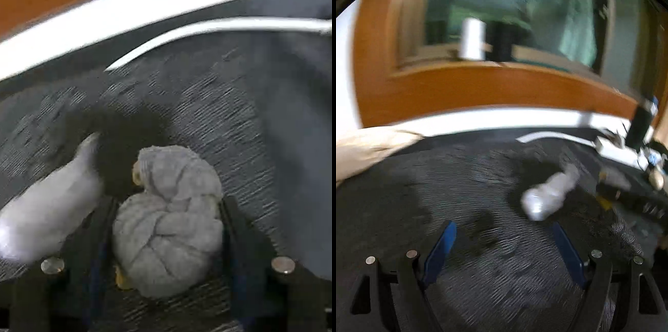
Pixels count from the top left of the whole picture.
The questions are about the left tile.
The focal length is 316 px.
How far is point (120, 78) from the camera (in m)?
0.297
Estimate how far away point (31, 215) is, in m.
0.168
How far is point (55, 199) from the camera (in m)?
0.175
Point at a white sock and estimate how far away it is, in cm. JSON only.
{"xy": [50, 211], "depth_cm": 17.0}
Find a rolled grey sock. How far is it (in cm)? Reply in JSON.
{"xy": [170, 226], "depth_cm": 9.8}
